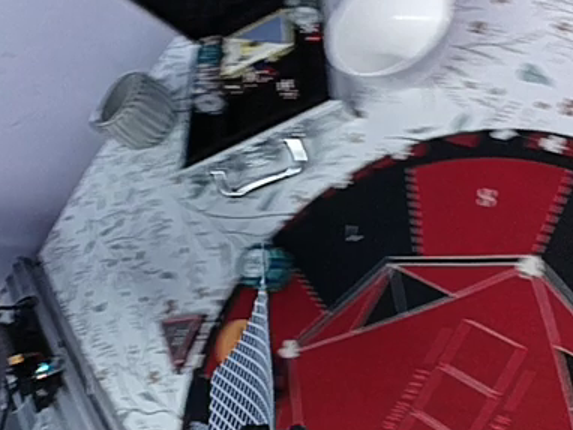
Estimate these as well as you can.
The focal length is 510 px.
Which is closer to the camera if you compare the surface at (x=185, y=292) and the surface at (x=419, y=117)?
the surface at (x=419, y=117)

Which is closer to the camera if you compare the surface at (x=150, y=294) and the surface at (x=441, y=200)?
the surface at (x=441, y=200)

Which is closer to the camera if you compare the surface at (x=560, y=307) and the surface at (x=185, y=235)?
the surface at (x=560, y=307)

Quick check: how far is the surface at (x=101, y=235) from the surface at (x=150, y=294)? (in centimeters)
about 16.2cm

What depth does the camera see the surface at (x=101, y=235) at? (in centimeters)
about 66.7cm

